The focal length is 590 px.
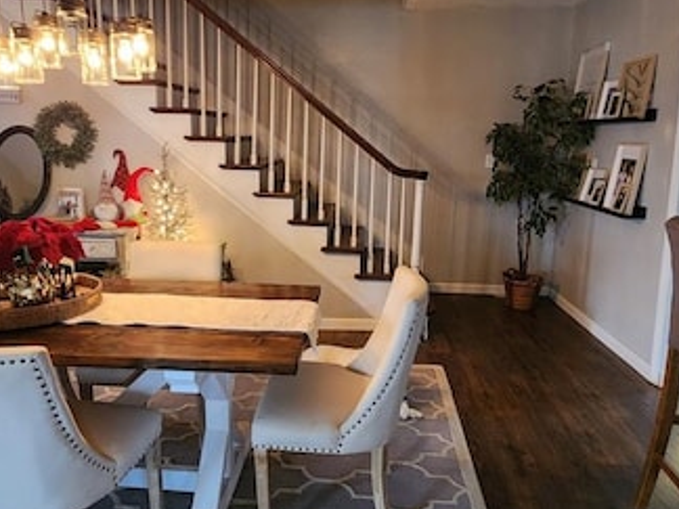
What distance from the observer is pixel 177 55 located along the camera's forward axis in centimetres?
444

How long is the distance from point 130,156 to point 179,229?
0.68 m

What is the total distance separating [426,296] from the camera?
186 cm

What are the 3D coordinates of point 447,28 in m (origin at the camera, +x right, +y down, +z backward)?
(0.88, -1.86, -4.83)

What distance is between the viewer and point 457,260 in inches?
206

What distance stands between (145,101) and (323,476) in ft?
9.55

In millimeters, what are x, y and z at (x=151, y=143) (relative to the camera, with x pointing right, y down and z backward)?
(-1342, -795, -4148)

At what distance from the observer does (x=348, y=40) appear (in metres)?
4.86

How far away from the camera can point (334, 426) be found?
191 cm

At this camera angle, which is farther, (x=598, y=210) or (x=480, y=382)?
(x=598, y=210)

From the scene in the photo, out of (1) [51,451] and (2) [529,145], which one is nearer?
(1) [51,451]

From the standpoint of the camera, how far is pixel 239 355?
67.5 inches

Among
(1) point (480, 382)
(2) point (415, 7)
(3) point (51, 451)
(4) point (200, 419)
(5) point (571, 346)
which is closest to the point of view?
(3) point (51, 451)

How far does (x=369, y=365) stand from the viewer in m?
2.31

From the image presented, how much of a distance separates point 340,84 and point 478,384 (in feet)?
9.16

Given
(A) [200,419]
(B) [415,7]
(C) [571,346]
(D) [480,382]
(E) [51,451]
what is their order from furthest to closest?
(B) [415,7] → (C) [571,346] → (D) [480,382] → (A) [200,419] → (E) [51,451]

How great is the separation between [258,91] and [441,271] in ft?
7.25

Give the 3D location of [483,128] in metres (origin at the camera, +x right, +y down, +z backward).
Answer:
(1.20, -1.06, -4.99)

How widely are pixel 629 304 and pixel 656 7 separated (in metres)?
1.74

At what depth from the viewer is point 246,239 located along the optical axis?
418 centimetres

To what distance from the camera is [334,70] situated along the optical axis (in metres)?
4.91

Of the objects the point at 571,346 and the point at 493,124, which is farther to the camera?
the point at 493,124

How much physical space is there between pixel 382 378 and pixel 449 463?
36.8 inches
